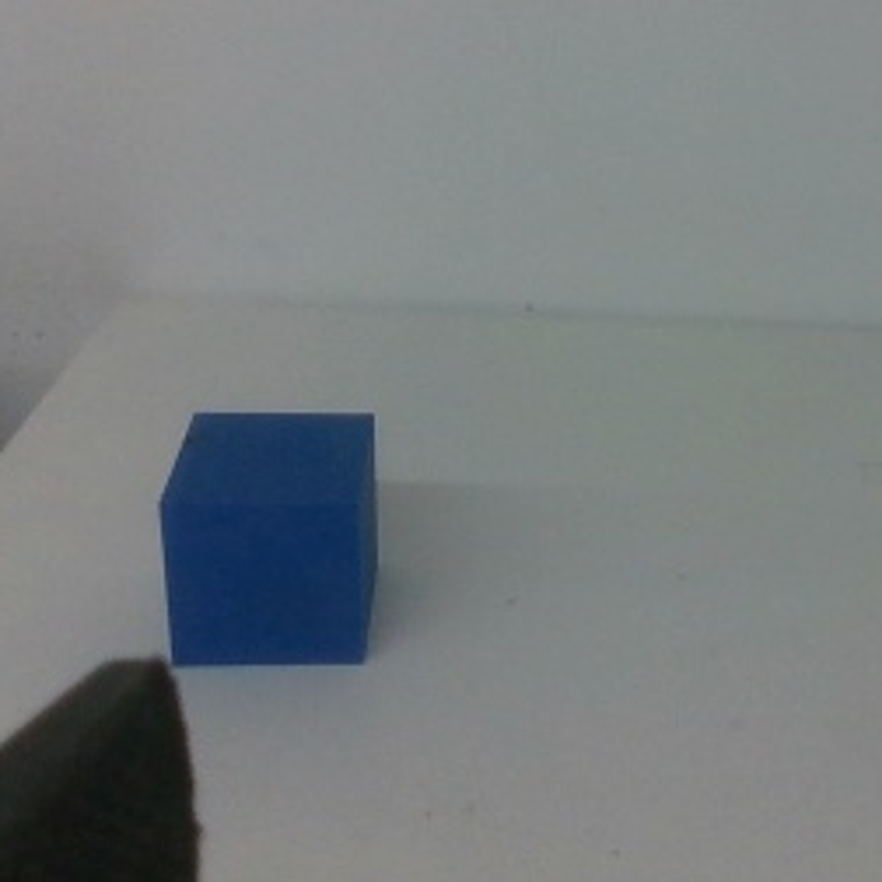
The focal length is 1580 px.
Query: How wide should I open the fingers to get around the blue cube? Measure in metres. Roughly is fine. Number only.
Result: 0.06
